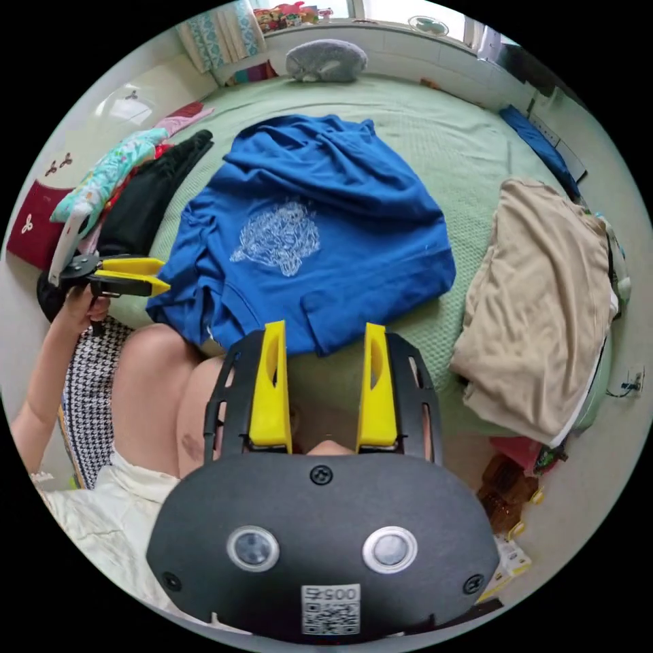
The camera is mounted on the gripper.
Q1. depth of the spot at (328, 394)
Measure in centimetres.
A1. It's about 23.3 centimeters away.

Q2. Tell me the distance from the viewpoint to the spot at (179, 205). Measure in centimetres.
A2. I'd estimate 28.6 centimeters.

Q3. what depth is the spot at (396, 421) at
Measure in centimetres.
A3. Estimated at 6.6 centimeters.

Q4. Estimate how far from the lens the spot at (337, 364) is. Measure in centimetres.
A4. Somewhere near 21.8 centimeters.

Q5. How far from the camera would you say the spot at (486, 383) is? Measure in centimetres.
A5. Its depth is about 13.8 centimeters.

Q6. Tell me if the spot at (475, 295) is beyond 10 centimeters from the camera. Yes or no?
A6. yes

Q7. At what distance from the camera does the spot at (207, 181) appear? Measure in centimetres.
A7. About 29.2 centimeters from the camera.

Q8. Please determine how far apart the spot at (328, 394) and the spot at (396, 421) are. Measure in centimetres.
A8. About 17.6 centimeters.

